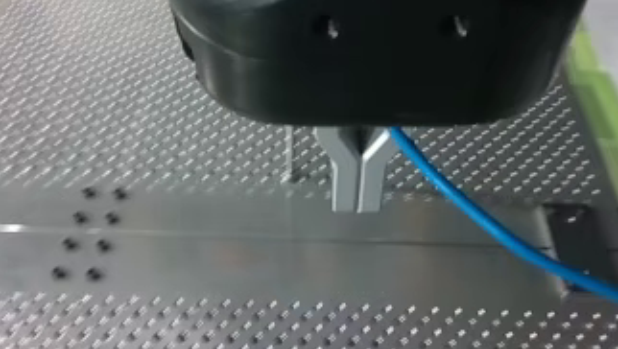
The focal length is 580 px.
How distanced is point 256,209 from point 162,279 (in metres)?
0.11

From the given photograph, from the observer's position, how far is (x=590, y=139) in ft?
2.11

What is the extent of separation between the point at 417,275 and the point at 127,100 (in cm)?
37.9

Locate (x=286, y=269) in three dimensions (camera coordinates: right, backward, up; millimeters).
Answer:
(-20, -526, -86)

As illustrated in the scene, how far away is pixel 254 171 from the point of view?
23.71 inches

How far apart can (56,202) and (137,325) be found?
16.4cm

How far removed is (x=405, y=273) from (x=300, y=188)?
13.7 cm

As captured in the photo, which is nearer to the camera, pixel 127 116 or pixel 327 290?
pixel 327 290

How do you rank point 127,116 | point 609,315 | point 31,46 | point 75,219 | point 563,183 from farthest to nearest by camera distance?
point 31,46
point 127,116
point 563,183
point 75,219
point 609,315

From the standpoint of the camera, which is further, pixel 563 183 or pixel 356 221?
pixel 563 183

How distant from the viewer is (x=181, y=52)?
0.73m

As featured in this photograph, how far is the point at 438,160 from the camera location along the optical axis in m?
0.62

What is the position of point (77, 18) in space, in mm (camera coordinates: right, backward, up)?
(-302, -766, 204)

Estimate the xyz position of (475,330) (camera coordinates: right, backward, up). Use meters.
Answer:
(0.140, -0.492, -0.132)

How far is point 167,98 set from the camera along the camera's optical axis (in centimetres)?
67.1

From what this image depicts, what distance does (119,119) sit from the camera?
64.7cm

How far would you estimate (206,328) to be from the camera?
487 mm

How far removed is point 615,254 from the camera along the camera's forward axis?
54.4 centimetres

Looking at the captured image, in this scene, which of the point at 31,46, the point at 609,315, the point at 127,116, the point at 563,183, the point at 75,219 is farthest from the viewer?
the point at 31,46

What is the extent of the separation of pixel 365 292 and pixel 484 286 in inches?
4.20

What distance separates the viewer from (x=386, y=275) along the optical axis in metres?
0.52

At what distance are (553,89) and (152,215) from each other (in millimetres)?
484

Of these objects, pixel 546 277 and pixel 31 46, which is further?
pixel 31 46
